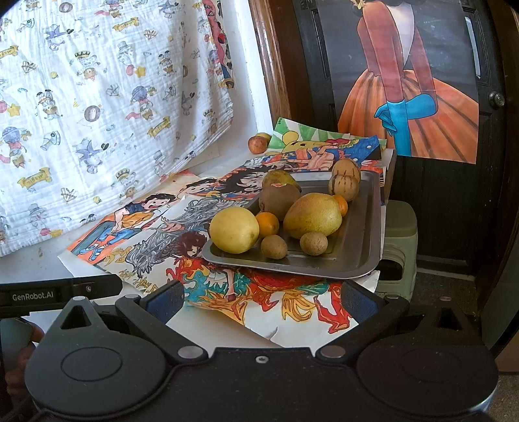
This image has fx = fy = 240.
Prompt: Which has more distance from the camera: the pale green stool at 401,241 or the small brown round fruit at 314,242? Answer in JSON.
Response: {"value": "pale green stool"}

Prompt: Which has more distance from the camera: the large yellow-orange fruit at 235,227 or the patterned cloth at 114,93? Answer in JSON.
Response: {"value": "patterned cloth"}

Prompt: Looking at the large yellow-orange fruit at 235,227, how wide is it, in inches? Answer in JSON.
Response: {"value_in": 2}

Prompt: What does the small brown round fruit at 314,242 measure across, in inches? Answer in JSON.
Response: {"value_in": 1}

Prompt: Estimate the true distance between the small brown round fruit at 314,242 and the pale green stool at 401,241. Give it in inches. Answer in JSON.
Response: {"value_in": 25}

